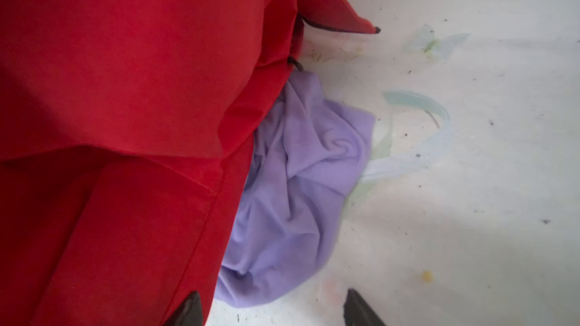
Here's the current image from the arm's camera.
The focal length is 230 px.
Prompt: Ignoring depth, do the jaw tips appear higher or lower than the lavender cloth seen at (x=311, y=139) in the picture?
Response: lower

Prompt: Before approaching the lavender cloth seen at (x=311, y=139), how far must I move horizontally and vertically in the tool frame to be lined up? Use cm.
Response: right: 3 centimeters, up: 3 centimeters

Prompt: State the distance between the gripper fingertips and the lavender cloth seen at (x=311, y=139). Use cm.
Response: ~11 centimeters

